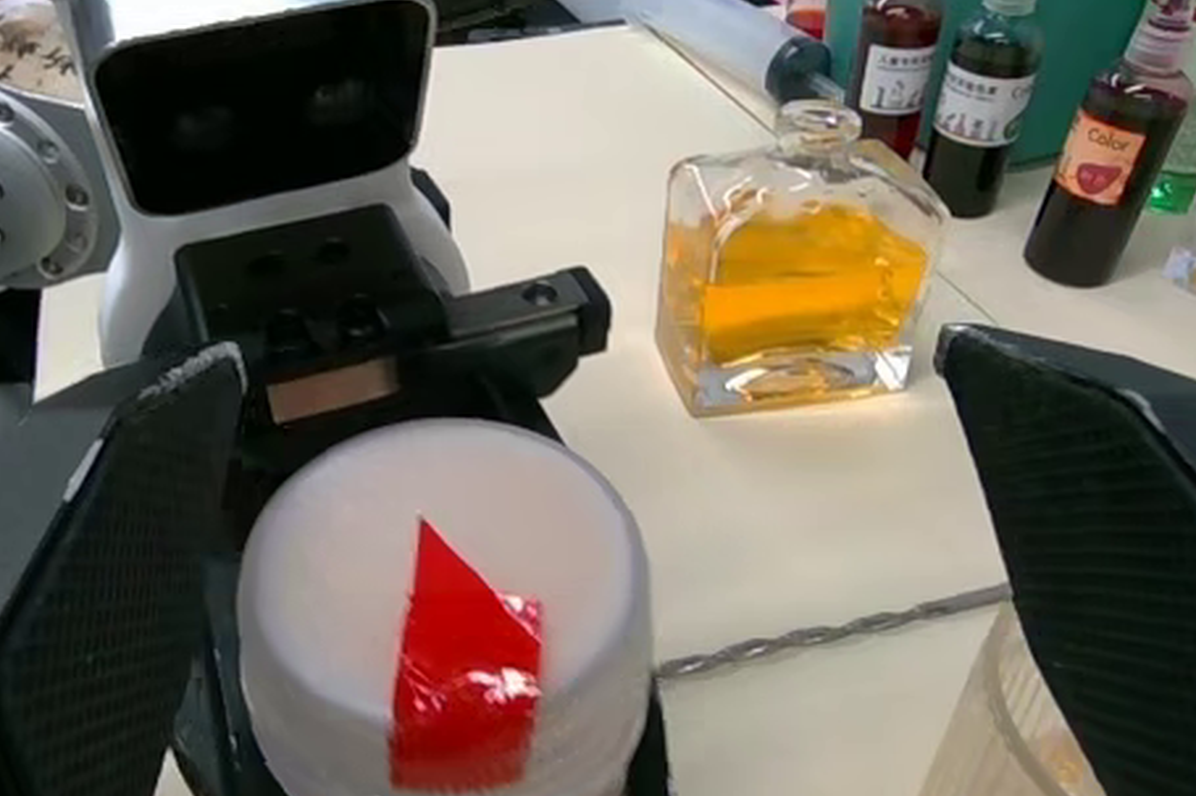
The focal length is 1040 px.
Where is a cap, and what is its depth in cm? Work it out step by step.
Pixel: (440, 637)
Edge pixels: (244, 652), (651, 634)
Size in pixels = sqrt((651 - 244)^2 + (652 - 634)^2) = 407 px
True size ≈ 3.7 cm
Depth = focal length * true size / size in pixels = 1040 * 3.7 / 407 = 9.5 cm
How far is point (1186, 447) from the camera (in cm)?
6.9
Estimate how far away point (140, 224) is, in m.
0.149
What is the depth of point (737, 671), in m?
0.306
